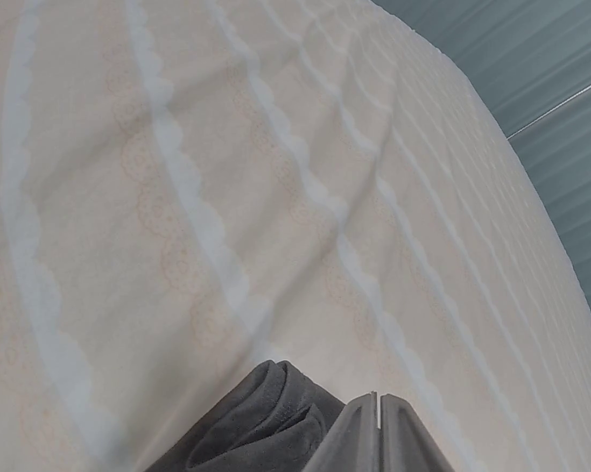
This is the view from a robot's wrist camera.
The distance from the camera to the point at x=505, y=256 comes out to 32.5 cm.
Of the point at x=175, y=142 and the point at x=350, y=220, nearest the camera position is the point at x=175, y=142.
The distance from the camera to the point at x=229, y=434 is 9.3 cm.
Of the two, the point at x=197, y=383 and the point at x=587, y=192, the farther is the point at x=587, y=192.
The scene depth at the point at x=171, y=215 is 13.2 cm.
